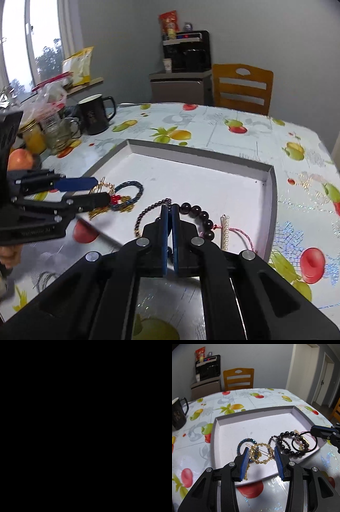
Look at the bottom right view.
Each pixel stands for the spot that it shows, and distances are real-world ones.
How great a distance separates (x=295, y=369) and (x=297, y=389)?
1.953ft

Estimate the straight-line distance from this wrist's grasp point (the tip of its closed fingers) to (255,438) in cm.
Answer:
8.4

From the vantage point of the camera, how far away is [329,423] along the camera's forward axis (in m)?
0.287

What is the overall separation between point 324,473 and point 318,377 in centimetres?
264.7

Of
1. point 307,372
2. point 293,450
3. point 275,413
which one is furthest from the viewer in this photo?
point 307,372

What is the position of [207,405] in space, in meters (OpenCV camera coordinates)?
(-0.253, -0.116, 0.344)

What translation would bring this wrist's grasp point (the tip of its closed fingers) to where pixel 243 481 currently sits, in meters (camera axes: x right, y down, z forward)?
(-0.037, 0.069, 0.001)

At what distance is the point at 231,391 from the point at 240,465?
488 millimetres

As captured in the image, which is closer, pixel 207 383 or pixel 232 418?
pixel 232 418

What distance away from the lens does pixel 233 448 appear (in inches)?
7.38

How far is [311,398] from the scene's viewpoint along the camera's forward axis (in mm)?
1988

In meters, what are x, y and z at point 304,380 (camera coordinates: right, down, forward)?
(1.286, -1.314, 1.569)

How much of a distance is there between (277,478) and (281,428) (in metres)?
0.149

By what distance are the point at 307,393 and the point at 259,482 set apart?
244.2 centimetres

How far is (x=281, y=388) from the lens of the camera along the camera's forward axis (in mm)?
1461

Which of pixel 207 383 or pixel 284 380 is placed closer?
pixel 207 383

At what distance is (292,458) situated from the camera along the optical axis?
168 millimetres

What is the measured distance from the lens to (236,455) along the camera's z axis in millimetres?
174

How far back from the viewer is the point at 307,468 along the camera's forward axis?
0.148 metres

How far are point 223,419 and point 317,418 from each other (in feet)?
1.338

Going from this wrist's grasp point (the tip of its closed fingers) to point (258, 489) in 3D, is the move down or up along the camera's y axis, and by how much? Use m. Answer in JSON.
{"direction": "down", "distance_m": 0.084}

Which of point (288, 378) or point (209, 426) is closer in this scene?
point (209, 426)

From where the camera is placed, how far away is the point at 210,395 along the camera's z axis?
428mm

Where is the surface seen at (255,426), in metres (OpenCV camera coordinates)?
(-0.003, -0.004, 0.242)

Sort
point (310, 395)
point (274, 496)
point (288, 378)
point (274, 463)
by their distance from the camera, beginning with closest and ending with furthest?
point (274, 496) < point (274, 463) < point (288, 378) < point (310, 395)

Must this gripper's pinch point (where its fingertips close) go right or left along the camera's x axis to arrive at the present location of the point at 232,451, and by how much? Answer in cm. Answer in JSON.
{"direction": "left", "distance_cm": 6.6}

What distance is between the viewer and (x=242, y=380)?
0.933 meters
